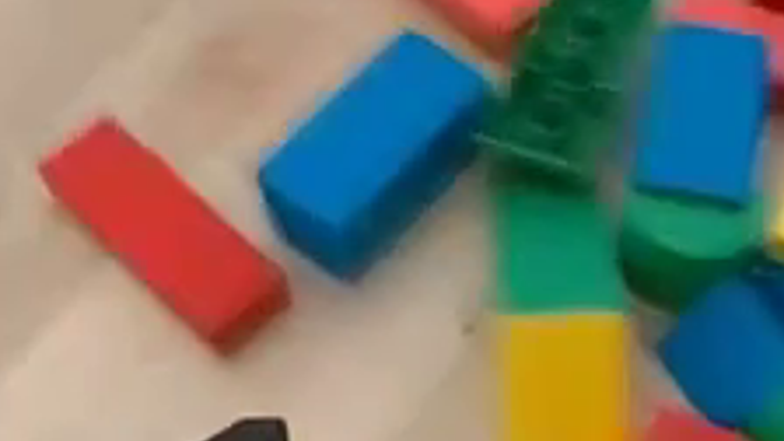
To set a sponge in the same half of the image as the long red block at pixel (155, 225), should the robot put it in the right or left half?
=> left
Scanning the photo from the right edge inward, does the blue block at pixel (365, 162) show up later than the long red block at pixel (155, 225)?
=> no
